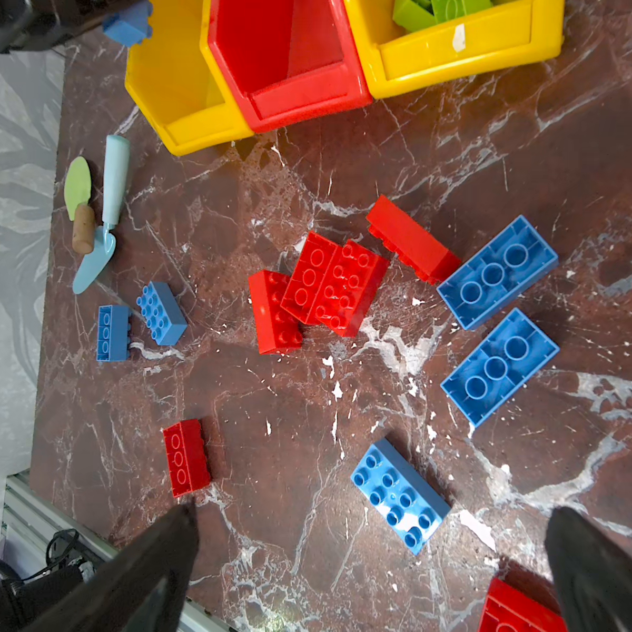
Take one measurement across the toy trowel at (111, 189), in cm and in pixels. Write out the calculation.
Physical size: about 18.2 cm
Opposite edges: (89, 285), (123, 138)
Size in the image = sqrt((123 - 89)^2 + (285 - 138)^2) = 151 px
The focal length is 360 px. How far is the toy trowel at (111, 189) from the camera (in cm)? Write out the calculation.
Depth = focal length * physical size / size in the image = 360 * 18.2 / 151 = 43.4 cm
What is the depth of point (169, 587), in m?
0.083
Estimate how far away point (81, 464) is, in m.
0.492
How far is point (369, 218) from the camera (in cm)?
24.8
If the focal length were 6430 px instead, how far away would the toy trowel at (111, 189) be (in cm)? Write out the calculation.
Depth = focal length * physical size / size in the image = 6430 * 18.2 / 151 = 775.0 cm
